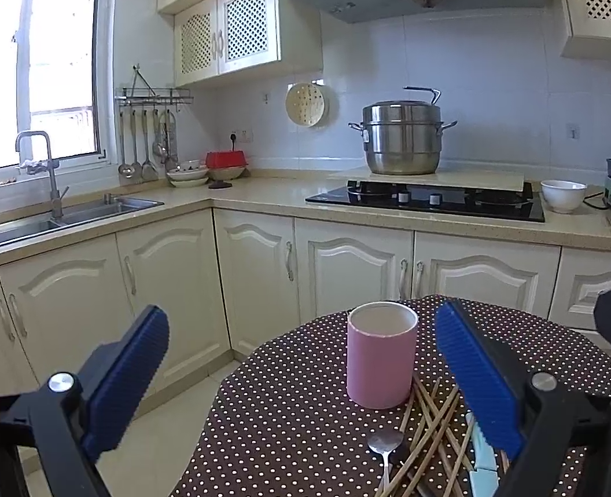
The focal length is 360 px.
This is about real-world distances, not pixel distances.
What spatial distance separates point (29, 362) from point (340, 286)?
0.978 m

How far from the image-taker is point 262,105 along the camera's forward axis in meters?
1.726

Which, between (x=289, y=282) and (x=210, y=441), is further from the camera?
(x=289, y=282)

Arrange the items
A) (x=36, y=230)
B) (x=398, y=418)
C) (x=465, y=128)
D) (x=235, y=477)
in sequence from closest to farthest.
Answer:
1. (x=235, y=477)
2. (x=398, y=418)
3. (x=36, y=230)
4. (x=465, y=128)

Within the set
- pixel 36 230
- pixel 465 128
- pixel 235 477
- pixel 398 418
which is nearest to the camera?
pixel 235 477

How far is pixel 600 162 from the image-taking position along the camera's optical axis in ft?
3.019

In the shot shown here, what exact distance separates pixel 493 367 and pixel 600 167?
135.1cm

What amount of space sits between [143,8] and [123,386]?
1902 millimetres

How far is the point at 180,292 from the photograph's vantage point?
125.4 centimetres

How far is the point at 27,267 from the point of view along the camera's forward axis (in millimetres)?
739

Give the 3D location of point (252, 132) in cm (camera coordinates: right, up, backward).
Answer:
(-28.3, 61.5, -181.5)

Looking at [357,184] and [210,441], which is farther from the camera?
[357,184]

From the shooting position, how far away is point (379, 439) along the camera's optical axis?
1.062 feet

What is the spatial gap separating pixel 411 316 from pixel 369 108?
0.902m

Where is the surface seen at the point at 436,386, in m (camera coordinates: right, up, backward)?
(0.159, -0.172, -0.395)

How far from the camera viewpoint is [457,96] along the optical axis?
1.178 metres

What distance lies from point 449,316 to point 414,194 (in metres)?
1.029

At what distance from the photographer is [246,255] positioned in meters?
1.290

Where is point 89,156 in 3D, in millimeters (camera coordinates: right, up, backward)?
(-986, 394, -1373)

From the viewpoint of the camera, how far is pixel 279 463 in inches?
12.11

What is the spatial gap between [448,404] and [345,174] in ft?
3.751

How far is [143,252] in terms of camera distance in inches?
42.72

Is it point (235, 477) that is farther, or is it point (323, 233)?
point (323, 233)
